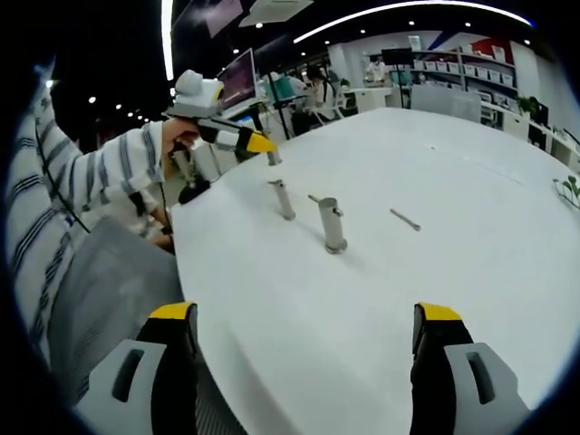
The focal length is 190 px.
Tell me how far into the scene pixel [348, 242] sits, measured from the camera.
227 mm.
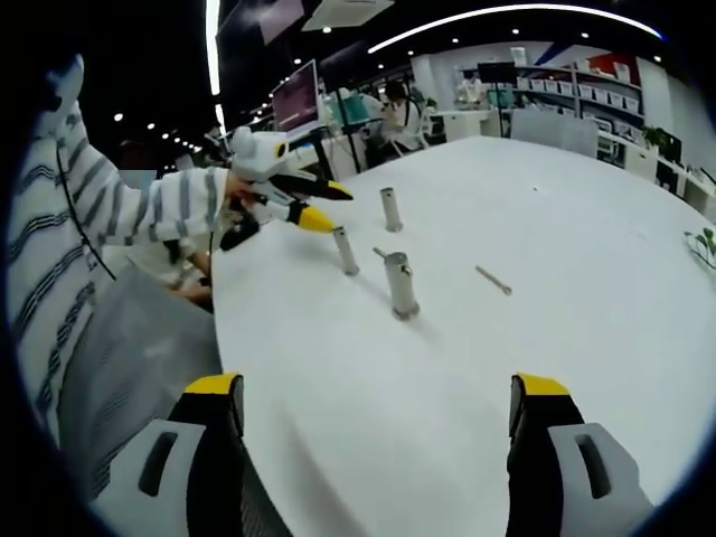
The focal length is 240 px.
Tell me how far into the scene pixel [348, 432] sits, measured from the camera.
149 mm.
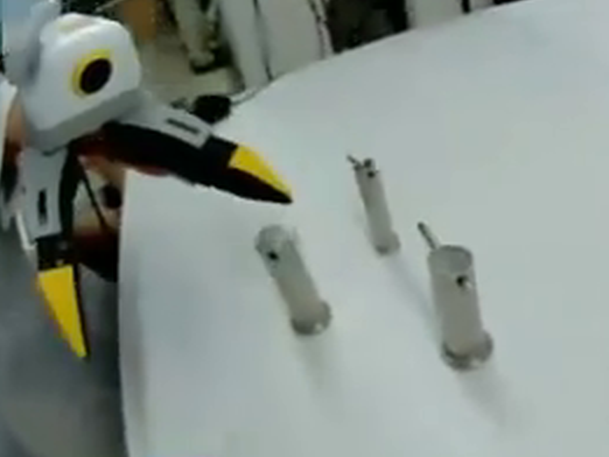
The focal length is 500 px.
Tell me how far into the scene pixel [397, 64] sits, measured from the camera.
557 mm.
